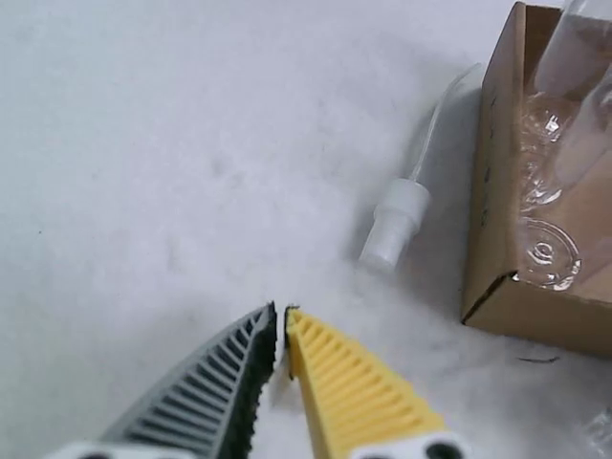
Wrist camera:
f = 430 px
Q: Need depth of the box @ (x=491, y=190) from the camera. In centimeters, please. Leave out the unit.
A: 17.5
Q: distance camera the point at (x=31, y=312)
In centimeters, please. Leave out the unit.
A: 19.5
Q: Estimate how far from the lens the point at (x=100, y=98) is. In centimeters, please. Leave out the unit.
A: 25.7
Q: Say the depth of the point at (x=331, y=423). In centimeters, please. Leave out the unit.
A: 9.0
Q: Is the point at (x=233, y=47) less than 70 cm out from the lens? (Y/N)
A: Y
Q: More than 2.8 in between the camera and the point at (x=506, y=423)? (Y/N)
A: Y
